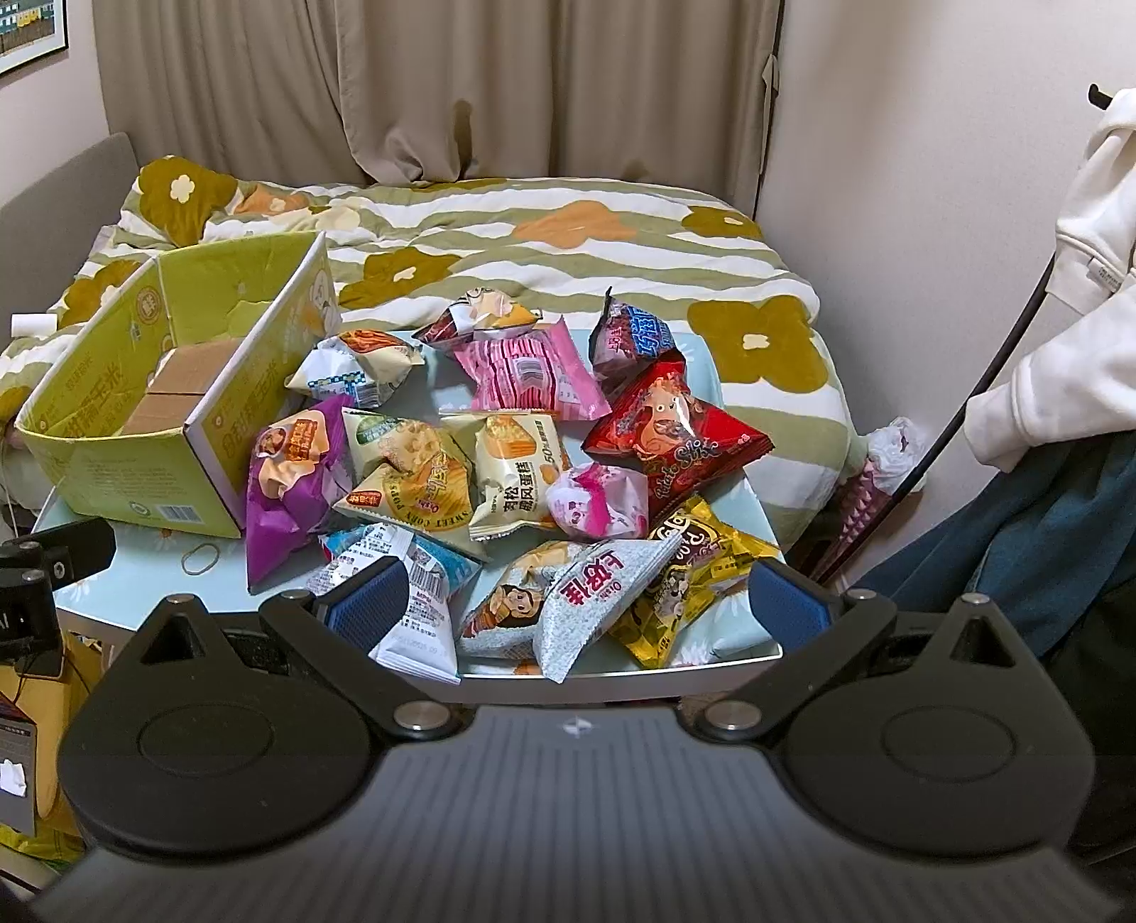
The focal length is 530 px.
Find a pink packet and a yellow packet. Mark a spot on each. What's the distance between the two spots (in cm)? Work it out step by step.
Pink packet: pixel (597, 501), depth ≈ 33.2 cm
Yellow packet: pixel (716, 556), depth ≈ 31.1 cm
Offset in the image plane ≈ 7.9 cm
Depth offset = 33.2 - 31.1 = 2.1 cm
Total distance = √(offset in the image plane² + depth offset²) = √(7.9² + 2.1²) = 8.2 cm
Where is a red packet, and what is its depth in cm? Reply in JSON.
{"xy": [684, 440], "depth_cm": 36.5}
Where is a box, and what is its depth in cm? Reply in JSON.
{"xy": [183, 476], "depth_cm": 30.0}
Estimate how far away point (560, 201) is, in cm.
119.0
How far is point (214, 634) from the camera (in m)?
0.07
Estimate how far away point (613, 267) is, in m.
1.03
